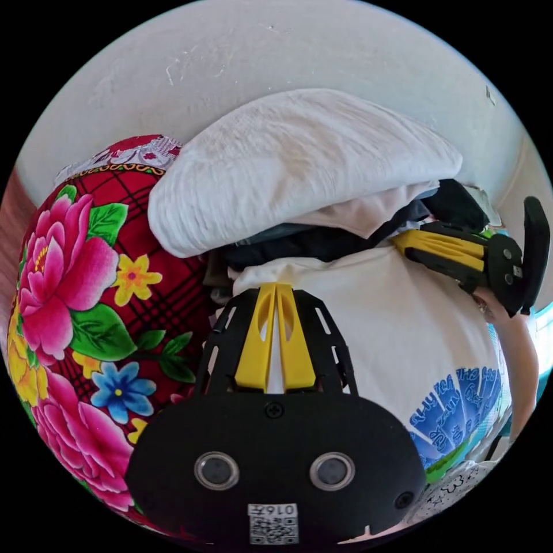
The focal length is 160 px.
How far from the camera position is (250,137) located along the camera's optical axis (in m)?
0.19

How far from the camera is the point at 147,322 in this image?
0.656 feet

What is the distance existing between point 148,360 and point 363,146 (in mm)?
431

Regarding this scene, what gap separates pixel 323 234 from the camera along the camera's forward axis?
23.9cm

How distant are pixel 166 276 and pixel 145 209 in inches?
5.62

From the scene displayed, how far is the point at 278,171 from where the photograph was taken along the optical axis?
0.16 meters

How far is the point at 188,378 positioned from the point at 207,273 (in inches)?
7.51

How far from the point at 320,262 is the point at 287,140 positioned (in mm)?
181

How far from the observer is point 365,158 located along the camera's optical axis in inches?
5.88

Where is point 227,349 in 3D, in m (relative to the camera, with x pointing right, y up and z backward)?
(-0.025, -0.032, -0.072)

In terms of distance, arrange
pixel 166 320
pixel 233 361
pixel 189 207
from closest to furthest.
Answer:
pixel 233 361, pixel 189 207, pixel 166 320

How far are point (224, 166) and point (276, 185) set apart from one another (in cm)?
6.8

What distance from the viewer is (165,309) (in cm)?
22.6

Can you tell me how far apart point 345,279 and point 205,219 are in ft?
0.67

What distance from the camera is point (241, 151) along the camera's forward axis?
17.5 cm

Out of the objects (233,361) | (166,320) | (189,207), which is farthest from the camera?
(166,320)

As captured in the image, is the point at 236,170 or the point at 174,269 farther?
the point at 174,269

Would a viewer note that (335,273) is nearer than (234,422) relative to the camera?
No

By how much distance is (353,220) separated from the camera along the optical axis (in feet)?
0.65

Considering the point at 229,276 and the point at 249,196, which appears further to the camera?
the point at 229,276

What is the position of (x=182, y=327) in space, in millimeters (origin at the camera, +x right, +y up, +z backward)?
(-163, -75, -237)

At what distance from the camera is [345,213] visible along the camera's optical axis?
196 millimetres

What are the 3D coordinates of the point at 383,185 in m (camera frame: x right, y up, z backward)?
(0.139, 0.130, -0.168)
